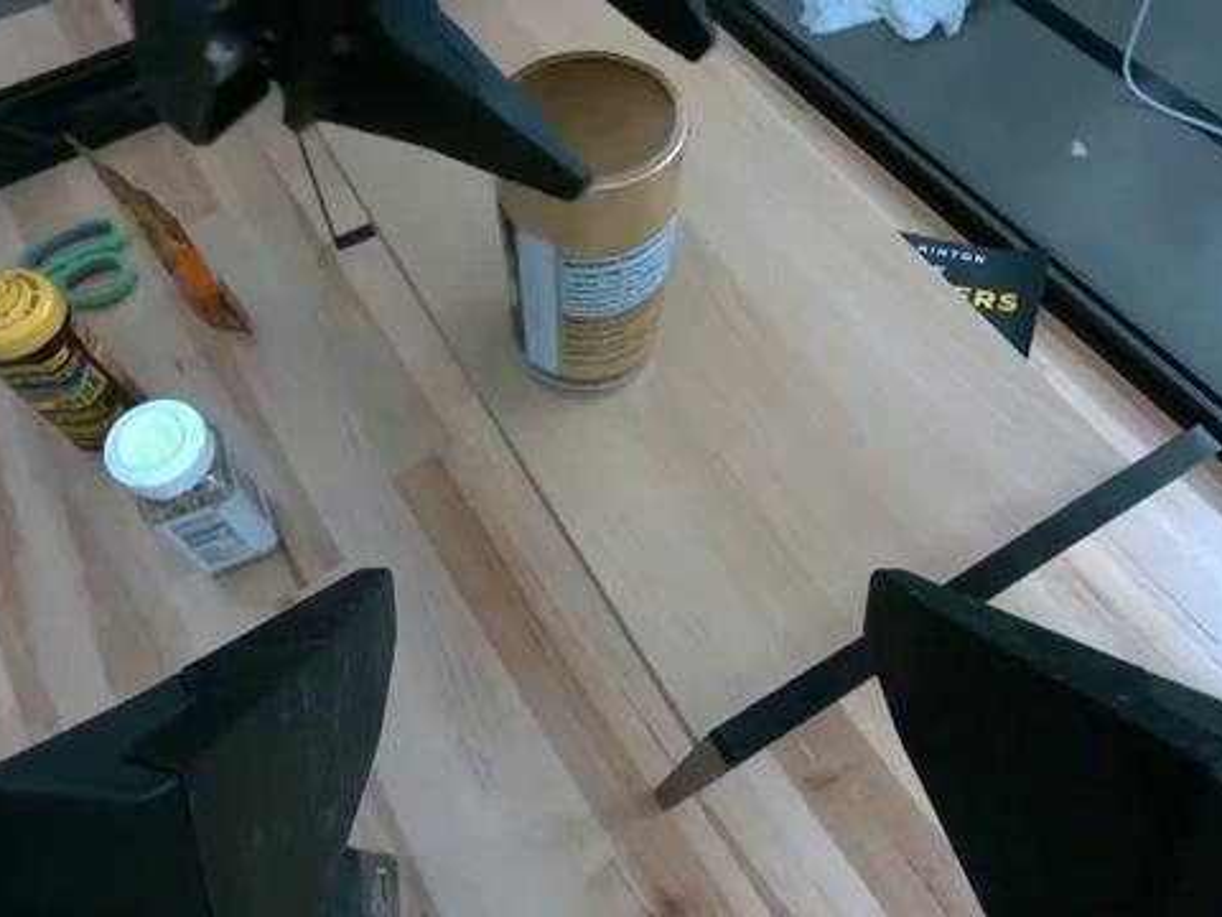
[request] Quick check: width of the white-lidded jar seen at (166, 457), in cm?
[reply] 4.5 centimeters
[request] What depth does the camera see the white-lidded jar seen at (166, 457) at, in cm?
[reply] 35.8 centimeters
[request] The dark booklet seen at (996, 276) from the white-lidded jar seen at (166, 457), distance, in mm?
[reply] 473 millimeters
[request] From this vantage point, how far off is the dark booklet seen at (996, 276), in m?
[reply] 0.498 meters
